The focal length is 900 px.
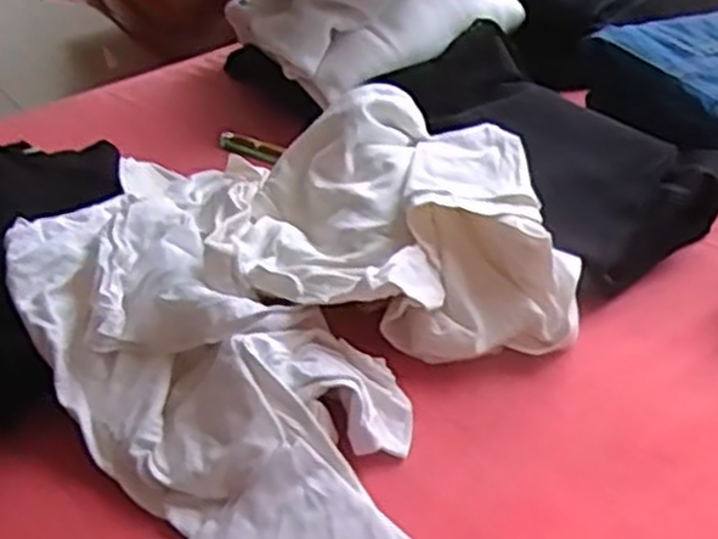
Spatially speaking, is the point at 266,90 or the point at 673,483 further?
the point at 266,90

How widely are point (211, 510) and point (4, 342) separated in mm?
363

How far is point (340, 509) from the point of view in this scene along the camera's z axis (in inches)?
24.25

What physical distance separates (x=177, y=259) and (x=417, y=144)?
0.239m

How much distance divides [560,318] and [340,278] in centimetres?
17.9

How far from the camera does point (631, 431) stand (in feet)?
2.132

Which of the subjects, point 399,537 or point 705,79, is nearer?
point 399,537

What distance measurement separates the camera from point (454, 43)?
986mm

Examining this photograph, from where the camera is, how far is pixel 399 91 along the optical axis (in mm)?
812

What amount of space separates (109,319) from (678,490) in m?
0.422

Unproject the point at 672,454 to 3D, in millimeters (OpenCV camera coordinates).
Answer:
(222, 130, 630)

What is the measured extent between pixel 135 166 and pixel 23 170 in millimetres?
103

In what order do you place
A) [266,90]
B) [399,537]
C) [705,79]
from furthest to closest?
[266,90], [705,79], [399,537]

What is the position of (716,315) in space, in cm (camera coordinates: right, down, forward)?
(29.6, 3.8, 73.3)

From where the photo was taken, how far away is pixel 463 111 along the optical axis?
2.991 feet

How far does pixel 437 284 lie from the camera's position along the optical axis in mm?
707

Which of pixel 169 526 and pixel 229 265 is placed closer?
pixel 169 526

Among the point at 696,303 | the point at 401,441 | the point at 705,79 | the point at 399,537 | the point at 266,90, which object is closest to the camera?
the point at 399,537

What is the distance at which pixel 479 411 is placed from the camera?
0.688 meters

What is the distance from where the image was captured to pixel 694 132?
89.0cm

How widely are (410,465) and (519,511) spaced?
86 millimetres

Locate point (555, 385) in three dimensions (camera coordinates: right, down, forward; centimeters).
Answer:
(15.3, 9.0, 69.5)

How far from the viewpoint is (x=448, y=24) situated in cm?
98.3
